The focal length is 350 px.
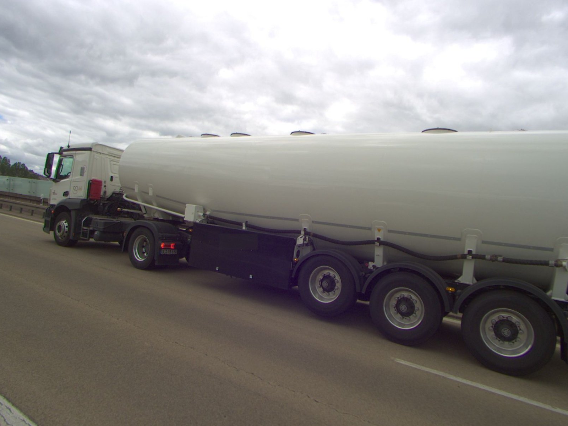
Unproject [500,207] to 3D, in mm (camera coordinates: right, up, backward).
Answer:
(2948, 68, -4783)

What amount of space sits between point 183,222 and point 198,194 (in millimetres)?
1570

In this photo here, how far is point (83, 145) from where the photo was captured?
1031 cm

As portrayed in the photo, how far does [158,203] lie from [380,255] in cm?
587

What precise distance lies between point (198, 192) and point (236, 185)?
46.3 inches

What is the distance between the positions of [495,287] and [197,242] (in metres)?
6.11

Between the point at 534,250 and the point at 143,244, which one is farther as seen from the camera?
the point at 143,244

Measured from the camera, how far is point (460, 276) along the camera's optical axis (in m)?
5.59

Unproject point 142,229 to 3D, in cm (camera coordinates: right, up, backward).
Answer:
(-388, -43, -960)

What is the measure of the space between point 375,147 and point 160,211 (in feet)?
19.3

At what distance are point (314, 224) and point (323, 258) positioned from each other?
0.62 metres

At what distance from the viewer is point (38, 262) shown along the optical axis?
24.6 feet

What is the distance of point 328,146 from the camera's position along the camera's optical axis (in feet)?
21.0

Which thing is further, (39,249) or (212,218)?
(39,249)

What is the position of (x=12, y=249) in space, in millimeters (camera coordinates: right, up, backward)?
(-6813, -889, -8781)

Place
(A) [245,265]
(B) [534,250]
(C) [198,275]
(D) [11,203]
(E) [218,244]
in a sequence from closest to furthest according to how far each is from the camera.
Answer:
1. (B) [534,250]
2. (A) [245,265]
3. (E) [218,244]
4. (C) [198,275]
5. (D) [11,203]

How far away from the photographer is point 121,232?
9.41 metres

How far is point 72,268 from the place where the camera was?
7.41 m

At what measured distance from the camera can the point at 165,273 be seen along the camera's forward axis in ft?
27.2

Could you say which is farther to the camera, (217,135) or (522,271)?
(217,135)

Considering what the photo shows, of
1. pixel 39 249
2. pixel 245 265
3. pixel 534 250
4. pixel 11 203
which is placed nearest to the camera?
pixel 534 250

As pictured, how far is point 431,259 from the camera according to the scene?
18.1 feet

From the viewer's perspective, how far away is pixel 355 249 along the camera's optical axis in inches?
241
